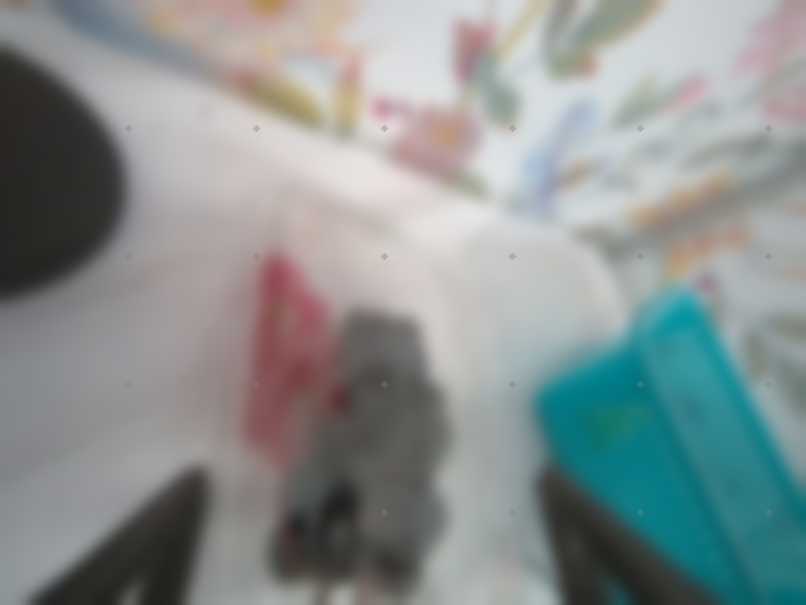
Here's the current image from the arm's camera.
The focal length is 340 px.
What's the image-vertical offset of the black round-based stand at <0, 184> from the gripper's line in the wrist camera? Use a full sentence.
Measured in the wrist cam image, the black round-based stand at <0, 184>'s vertical distance from the end effector's aim line is 66 millimetres up.
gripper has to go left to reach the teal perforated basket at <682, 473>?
no
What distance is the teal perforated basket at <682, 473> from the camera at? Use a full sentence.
The camera is separated from the teal perforated basket at <682, 473> by 216 millimetres.
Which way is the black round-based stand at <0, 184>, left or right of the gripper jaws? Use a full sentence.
With the gripper as reference, the black round-based stand at <0, 184> sits to the left.
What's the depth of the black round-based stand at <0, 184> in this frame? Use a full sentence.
The depth of the black round-based stand at <0, 184> is 126 millimetres.
